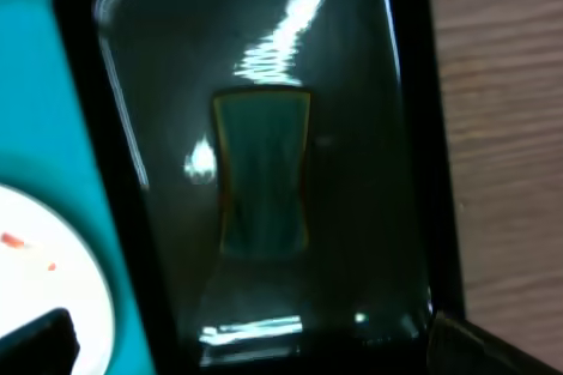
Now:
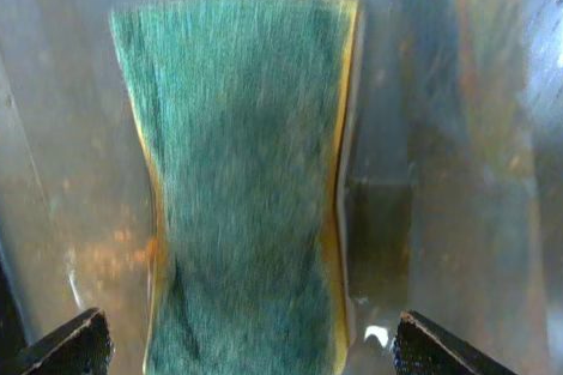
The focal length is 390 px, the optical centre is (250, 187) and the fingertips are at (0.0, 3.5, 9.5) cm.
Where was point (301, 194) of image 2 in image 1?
[290, 171]
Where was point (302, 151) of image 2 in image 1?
[289, 152]
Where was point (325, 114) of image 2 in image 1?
[298, 137]
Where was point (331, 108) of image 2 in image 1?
[301, 135]
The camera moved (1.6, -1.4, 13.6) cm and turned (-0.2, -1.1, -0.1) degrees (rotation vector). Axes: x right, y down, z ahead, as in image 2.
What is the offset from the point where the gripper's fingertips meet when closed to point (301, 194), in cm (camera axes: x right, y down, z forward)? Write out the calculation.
In image 1: (290, 171)
Lens distortion: small, but the shift is too small to rely on once the turn is undone
Depth by eye ≈ 8.6 cm
Right of the camera = (x − centre x) × depth / focal length = (301 − 250) × 8.6 / 390 = 1.1 cm
Down from the camera = (y − centre y) × depth / focal length = (194 − 187) × 8.6 / 390 = 0.2 cm
From the fingertips = (right, down, depth) − fingertips = (1.1, 0.2, 8.6) − (0.0, 3.5, 9.5) = (1.1, -3.3, -0.9) cm
If I closed now, would that point be between the fingertips? no
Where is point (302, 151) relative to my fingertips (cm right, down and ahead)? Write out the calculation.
In image 1: (289, 152)
Lens distortion: small
With the camera's turn undone = (289, 152) rotated by (0.2, 1.1, 0.1) degrees = (297, 151)
Parallax in x = 297 − 302 = -5 px, too small to triangulate
Depth by eye ≈ 8.5 cm
Right of the camera = (x − centre x) × depth / focal length = (302 − 250) × 8.5 / 390 = 1.1 cm
Down from the camera = (y − centre y) × depth / focal length = (151 − 187) × 8.5 / 390 = -0.8 cm
From the fingertips = (right, down, depth) − fingertips = (1.1, -0.8, 8.5) − (0.0, 3.5, 9.5) = (1.1, -4.3, -1.0) cm
If I closed now, would that point be between the fingertips? no
